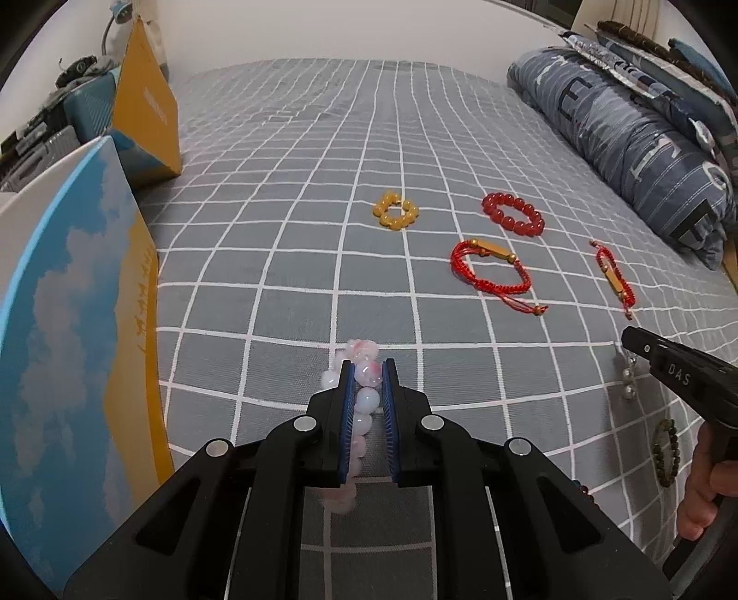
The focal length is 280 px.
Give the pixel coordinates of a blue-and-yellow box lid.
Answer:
[78,323]

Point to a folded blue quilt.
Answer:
[622, 129]

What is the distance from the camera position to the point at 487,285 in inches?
7.37

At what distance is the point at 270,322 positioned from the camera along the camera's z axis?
16.3 cm

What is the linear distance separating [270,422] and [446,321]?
0.391 ft

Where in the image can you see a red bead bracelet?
(512, 213)

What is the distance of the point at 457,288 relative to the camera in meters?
0.190

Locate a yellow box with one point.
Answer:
[147,101]

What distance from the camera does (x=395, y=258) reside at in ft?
0.671

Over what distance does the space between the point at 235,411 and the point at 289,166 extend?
27.5 cm

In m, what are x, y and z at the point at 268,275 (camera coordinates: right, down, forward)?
(-0.067, -0.018, 0.184)

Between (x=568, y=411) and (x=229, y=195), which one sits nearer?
(x=568, y=411)

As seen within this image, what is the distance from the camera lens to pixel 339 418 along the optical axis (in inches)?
3.17

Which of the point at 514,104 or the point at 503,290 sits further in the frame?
the point at 514,104

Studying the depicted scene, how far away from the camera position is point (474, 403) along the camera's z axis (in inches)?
5.62

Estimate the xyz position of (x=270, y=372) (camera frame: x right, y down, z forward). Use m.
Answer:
(-0.052, 0.038, 0.146)

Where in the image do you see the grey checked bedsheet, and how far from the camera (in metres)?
(276, 276), 0.184 metres

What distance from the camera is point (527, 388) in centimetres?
14.8

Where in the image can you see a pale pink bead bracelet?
[364,408]

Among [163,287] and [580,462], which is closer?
[580,462]

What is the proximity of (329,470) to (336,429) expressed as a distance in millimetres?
14

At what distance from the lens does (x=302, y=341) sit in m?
0.158

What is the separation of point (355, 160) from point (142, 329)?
0.949 ft
